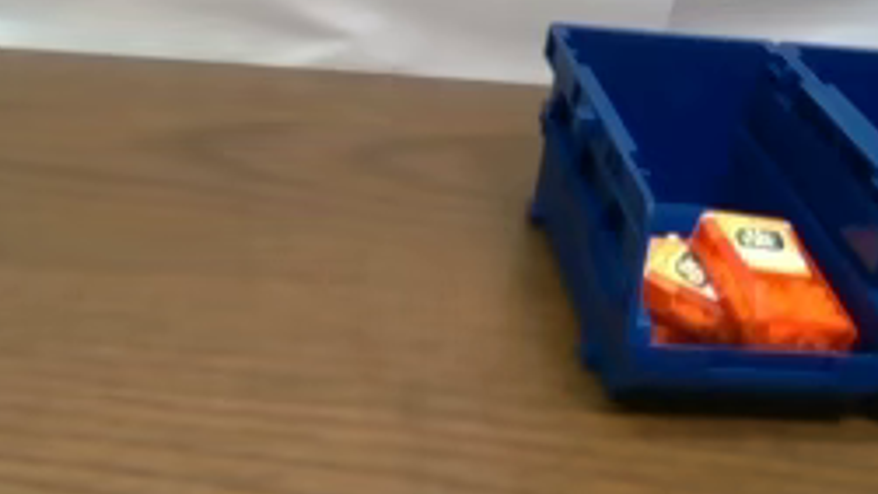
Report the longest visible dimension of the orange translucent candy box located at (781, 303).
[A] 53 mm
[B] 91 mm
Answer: [A]
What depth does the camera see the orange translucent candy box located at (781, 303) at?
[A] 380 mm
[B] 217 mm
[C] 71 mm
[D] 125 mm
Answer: [A]
